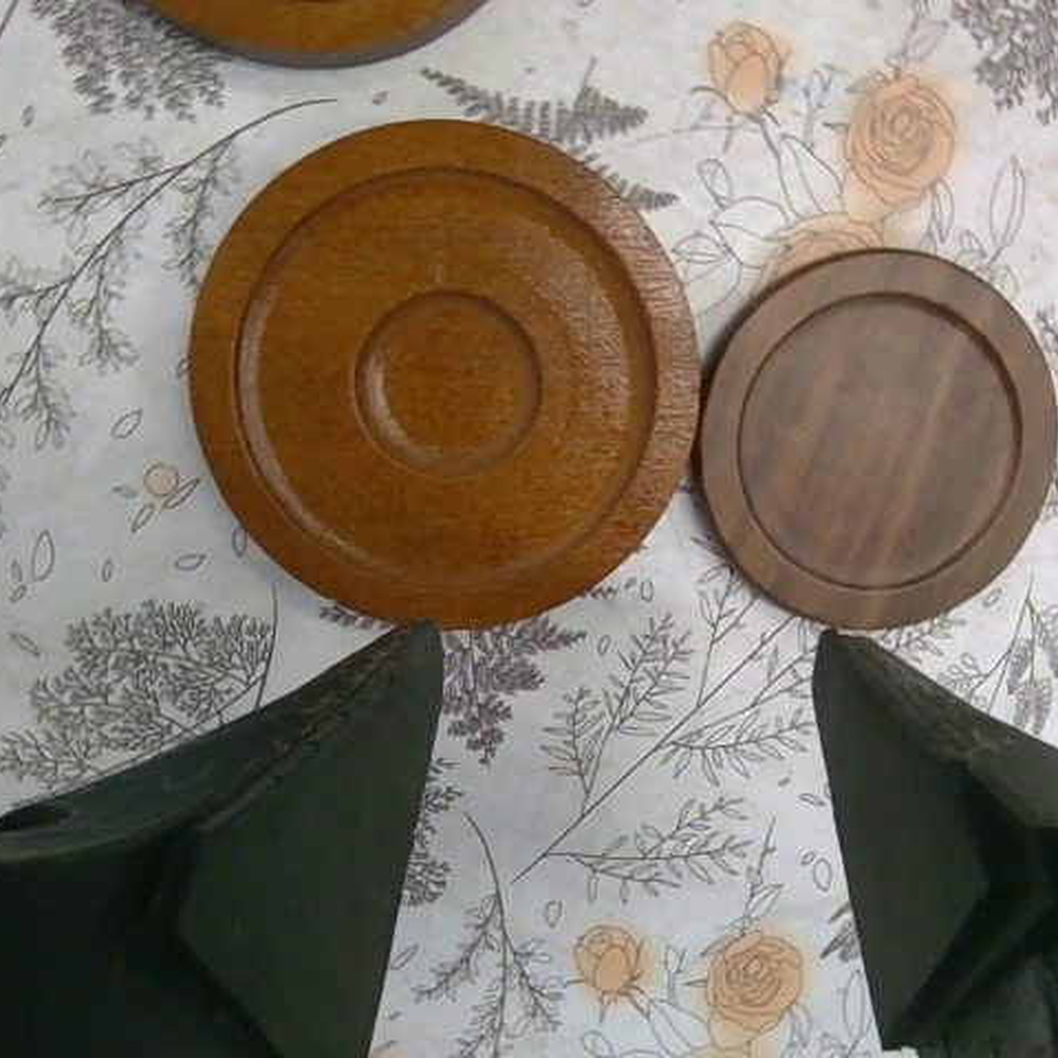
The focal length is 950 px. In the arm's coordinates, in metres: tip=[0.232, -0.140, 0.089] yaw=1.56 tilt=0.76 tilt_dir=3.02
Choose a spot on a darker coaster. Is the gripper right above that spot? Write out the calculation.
Darker coaster: at (878, 435)
Spot straight below the gripper: (602, 586)
Offset right in the image ≈ 0.067 m
Offset up in the image ≈ 0.035 m
Image right, in the arm's axes = (cos(yaw), sin(yaw)) = (cos(1.56), sin(1.56)) = (0.011, 1.000)
Image up, in the arm's axes = (-sin(yaw), cos(yaw)) = (-1.000, 0.011)
Move = offset right · image right + offset up · image up = 0.067 · (0.011, 1.000) + 0.035 · (-1.000, 0.011) = (-0.034, 0.067) m
Target = tip + move = (0.232, -0.140) + (-0.034, 0.067) = (0.198, -0.073) m
Distance to move = √((-0.034)² + 0.067²) = 0.075 m
Lined up (within 0.02 m)? 0.075 ≥ 0.02, so no
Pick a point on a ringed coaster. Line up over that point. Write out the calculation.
Ringed coaster: at (446, 369)
Spot straight below the gripper: (602, 586)
Offset right in the image ≈ -0.034 m
Offset up in the image ≈ 0.049 m
Image right, in the arm's axes = (cos(yaw), sin(yaw)) = (cos(1.56), sin(1.56)) = (0.011, 1.000)
Image up, in the arm's axes = (-sin(yaw), cos(yaw)) = (-1.000, 0.011)
Move = offset right · image right + offset up · image up = -0.034 · (0.011, 1.000) + 0.049 · (-1.000, 0.011) = (-0.049, -0.033) m
Target = tip + move = (0.232, -0.140) + (-0.049, -0.033) = (0.183, -0.173) m
Distance to move = √((-0.049)² + (-0.033)²) = 0.059 m
Lined up already (within 0.02 m)? 0.059 ≥ 0.02, so no
